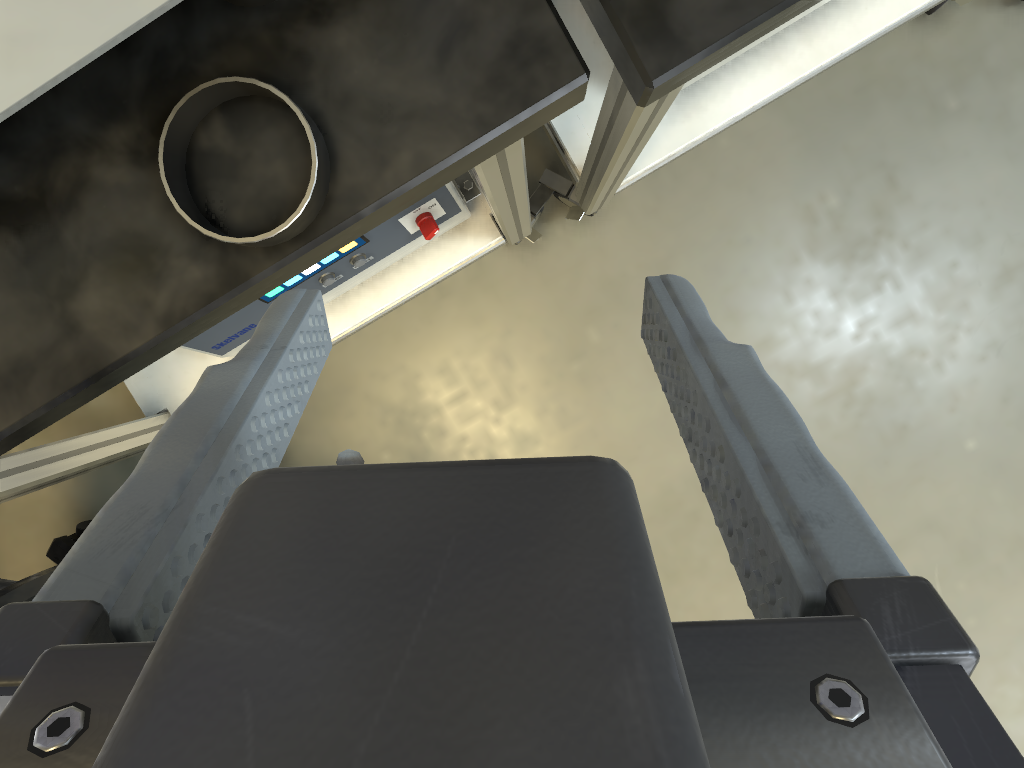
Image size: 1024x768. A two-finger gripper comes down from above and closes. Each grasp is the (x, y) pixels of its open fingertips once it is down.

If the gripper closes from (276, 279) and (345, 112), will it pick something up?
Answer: No

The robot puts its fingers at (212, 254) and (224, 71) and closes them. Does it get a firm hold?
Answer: Yes

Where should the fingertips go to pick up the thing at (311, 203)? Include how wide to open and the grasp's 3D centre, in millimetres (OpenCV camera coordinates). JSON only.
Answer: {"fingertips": [[216, 249], [287, 83]], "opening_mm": 90, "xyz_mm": [-131, -108, 326]}

